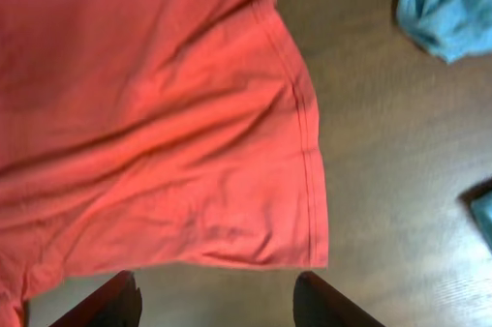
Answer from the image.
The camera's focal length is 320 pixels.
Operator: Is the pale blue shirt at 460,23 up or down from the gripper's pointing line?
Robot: up
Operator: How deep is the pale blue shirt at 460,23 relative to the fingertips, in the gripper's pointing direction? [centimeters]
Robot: about 20.7cm
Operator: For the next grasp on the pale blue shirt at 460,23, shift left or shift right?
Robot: right
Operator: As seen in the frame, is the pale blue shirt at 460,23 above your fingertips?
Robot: yes
